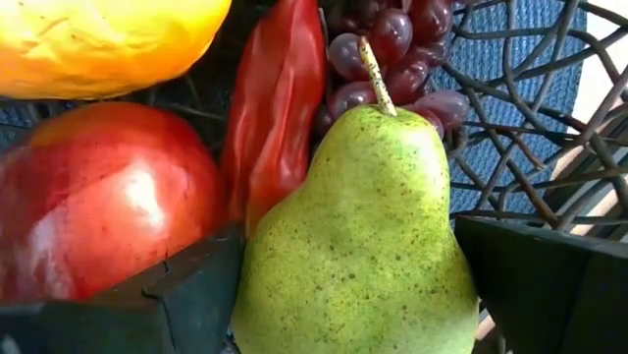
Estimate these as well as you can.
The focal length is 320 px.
Is the chilli at [275, 108] leftwards compared to the claw? Yes or no? yes
What is the depth gap between the gripper fingertips and the chilli at [275, 108], along the approach direction only? (in millimetres) 23
from the fingertips, is the green pear at [358, 236] under 14 mm away
Yes or no? no
wrist camera: gripper needs up or down to point at the chilli at [275, 108]? up
